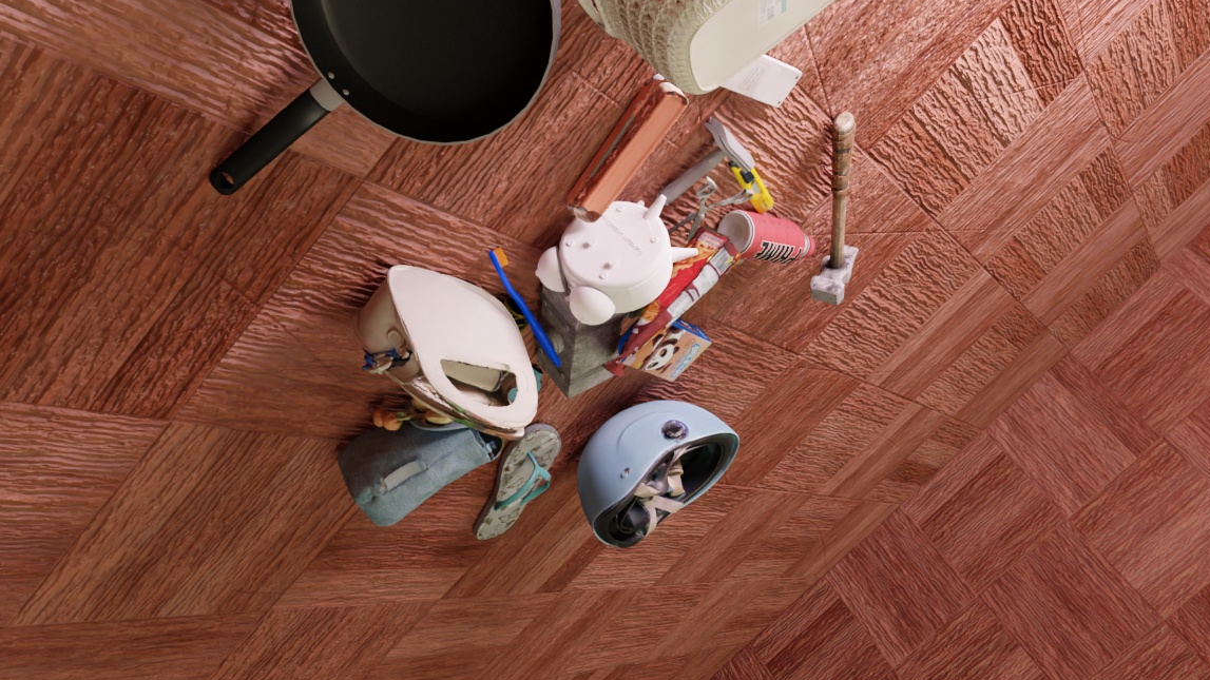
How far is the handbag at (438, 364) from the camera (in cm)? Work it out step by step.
Edge pixels: (371, 296), (537, 408)
True span across the view ≈ 21.2 cm
Span in the image = √((537 − 371)² + (408 − 296)²) = 200 px
Focal length ≈ 970 px
Depth = focal length × true span ÷ span in the image = 970 × 21.2 ÷ 200 = 102.8 cm
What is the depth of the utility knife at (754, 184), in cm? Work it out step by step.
Edge pixels: (731, 162), (762, 213)
True span across the view ≈ 7.8 cm
Span in the image = √((762 − 731)² + (213 − 162)²) = 60 px
Depth = focal length × true span ÷ span in the image = 970 × 7.8 ÷ 60 = 126.1 cm
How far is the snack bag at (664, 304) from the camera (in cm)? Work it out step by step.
Edge pixels: (726, 237), (603, 366)
True span across the view ≈ 21.2 cm
Span in the image = √((726 − 603)² + (366 − 237)²) = 178 px
Depth = focal length × true span ÷ span in the image = 970 × 21.2 ÷ 178 = 115.5 cm
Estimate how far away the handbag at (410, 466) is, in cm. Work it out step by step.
Edge pixels: (370, 521), (498, 438)
True span across the view ≈ 18.3 cm
Span in the image = √((498 − 370)² + (521 − 438)²) = 153 px
Depth = focal length × true span ÷ span in the image = 970 × 18.3 ÷ 153 = 116.0 cm
